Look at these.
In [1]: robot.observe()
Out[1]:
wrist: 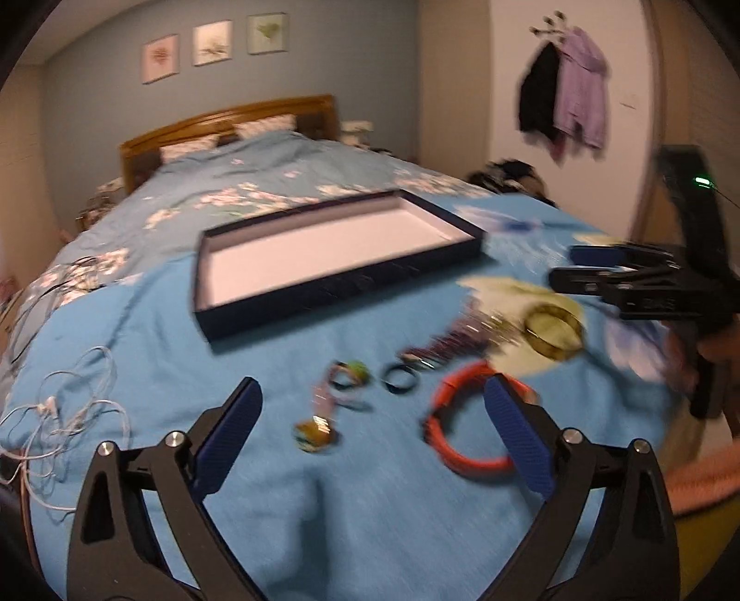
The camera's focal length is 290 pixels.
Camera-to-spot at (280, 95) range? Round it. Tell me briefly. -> The spot at (280, 95) is at a depth of 175 centimeters.
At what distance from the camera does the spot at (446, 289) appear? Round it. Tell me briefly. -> The spot at (446, 289) is at a depth of 24 centimeters.
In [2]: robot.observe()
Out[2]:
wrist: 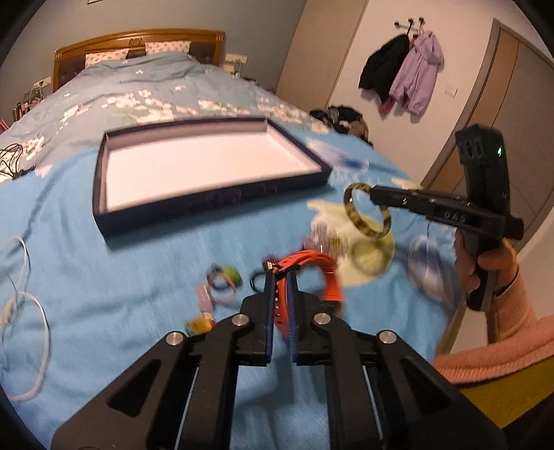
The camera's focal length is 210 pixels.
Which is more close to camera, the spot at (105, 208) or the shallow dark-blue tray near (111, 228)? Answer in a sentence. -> Weighing the spot at (105, 208) against the shallow dark-blue tray near (111, 228) for camera distance, the nearer is the shallow dark-blue tray near (111, 228).
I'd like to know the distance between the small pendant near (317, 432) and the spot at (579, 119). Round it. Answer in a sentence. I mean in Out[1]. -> Taking depth into account, the small pendant near (317, 432) and the spot at (579, 119) are 170 centimeters apart.
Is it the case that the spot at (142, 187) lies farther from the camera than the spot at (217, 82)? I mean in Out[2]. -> No
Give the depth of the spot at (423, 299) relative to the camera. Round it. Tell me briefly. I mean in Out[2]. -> The spot at (423, 299) is at a depth of 20 centimeters.
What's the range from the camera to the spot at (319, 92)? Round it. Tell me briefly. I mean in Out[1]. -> The spot at (319, 92) is at a depth of 187 centimeters.
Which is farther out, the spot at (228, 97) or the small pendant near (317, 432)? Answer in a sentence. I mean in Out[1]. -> As for the spot at (228, 97) and the small pendant near (317, 432), the farther away is the spot at (228, 97).
